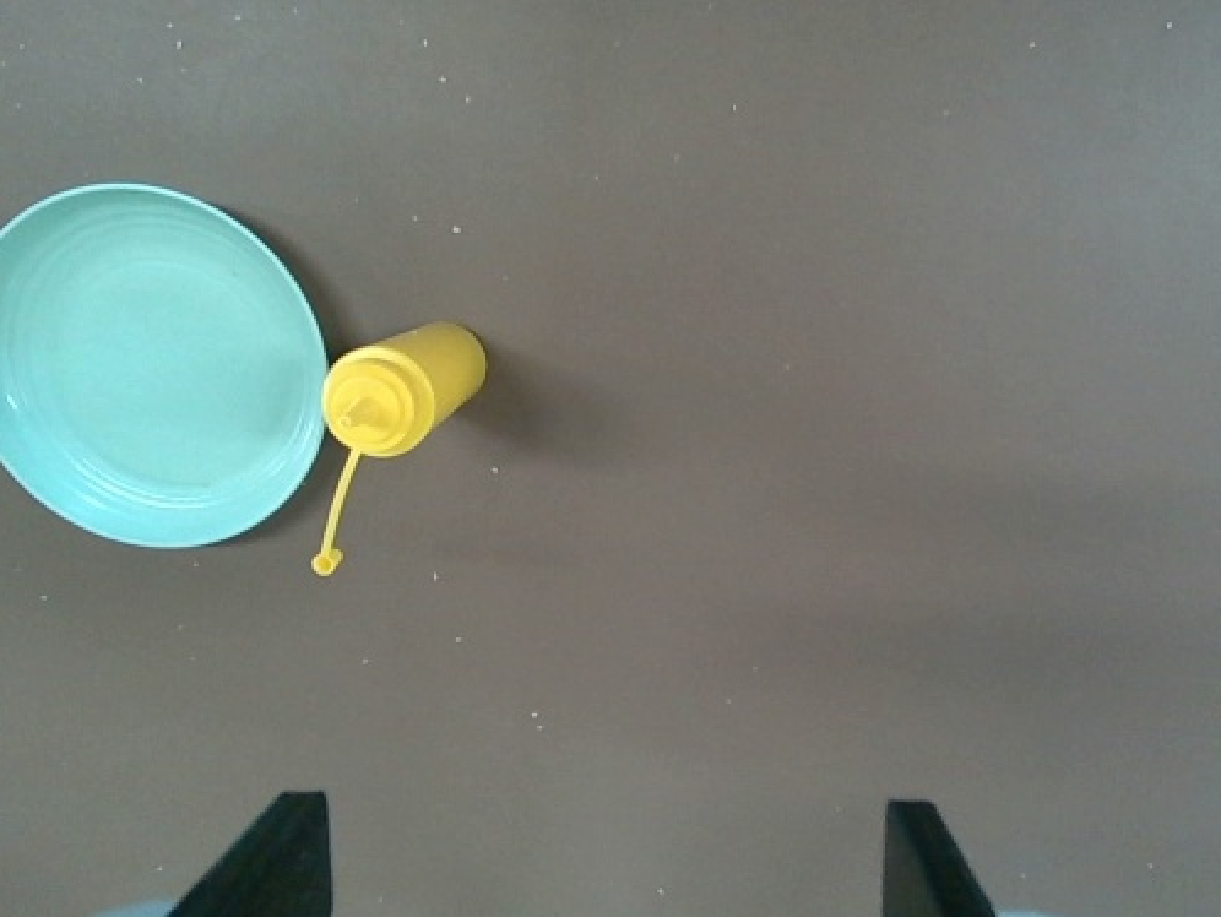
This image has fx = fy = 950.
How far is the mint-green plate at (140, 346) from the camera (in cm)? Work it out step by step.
Real size ~ 19.7 cm
Opposite edges: (142, 187), (142, 545)
Size in pixels = 545 - 187 = 358 px
Distance = focal length * real size / size in pixels = 950 * 19.7 / 358 = 52.3 cm
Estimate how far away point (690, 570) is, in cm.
56.7
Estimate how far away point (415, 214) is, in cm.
51.4
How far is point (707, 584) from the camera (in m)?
0.569
